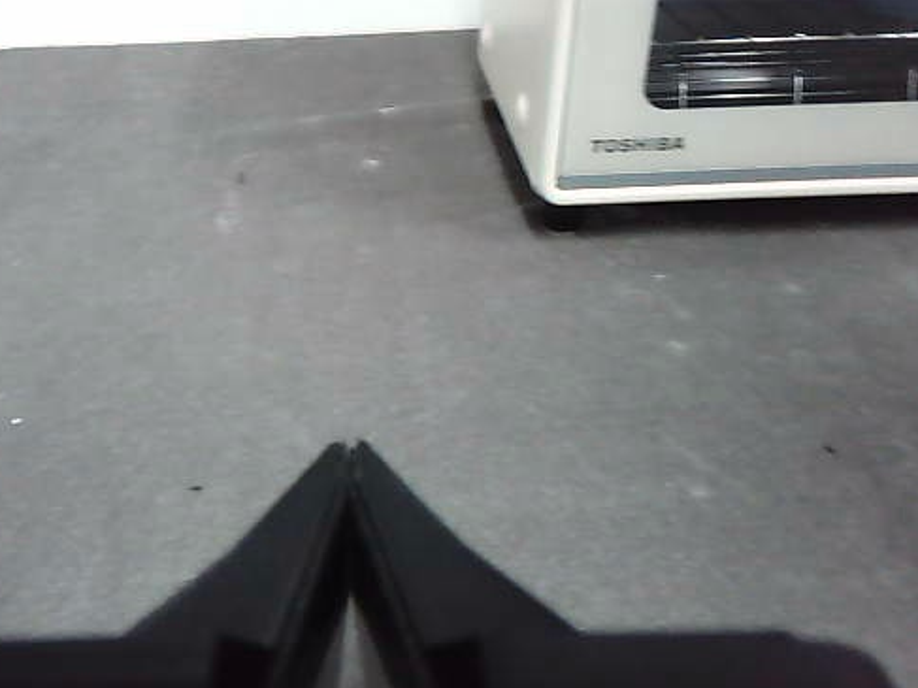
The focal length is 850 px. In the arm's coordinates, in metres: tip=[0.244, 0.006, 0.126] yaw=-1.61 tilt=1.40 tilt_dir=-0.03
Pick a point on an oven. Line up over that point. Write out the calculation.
Oven: pixel (617, 14)
Where the gripper would land: below the picture
Gap right in the picture ~ 0.108 m
Gap up in the picture ~ 0.271 m
Picture right, in the arm's axes = (cos(yaw), sin(yaw)) = (cos(-1.61), sin(-1.61)) = (-0.039, -0.999)
Picture up, in the arm's axes = (-sin(yaw), cos(yaw)) = (0.999, -0.039)
Move = gap right * picture right + gap up * picture up = 0.108 * (-0.039, -0.999) + 0.271 * (0.999, -0.039) = (0.267, -0.118) m
New position = tip + move = (0.244, 0.006) + (0.267, -0.118) = (0.511, -0.112) m
Distance to move = sqrt(0.267**2 + (-0.118)**2) = 0.292 m
Lined up to begin with (within 0.02 m)? 0.292 >= 0.02, so no
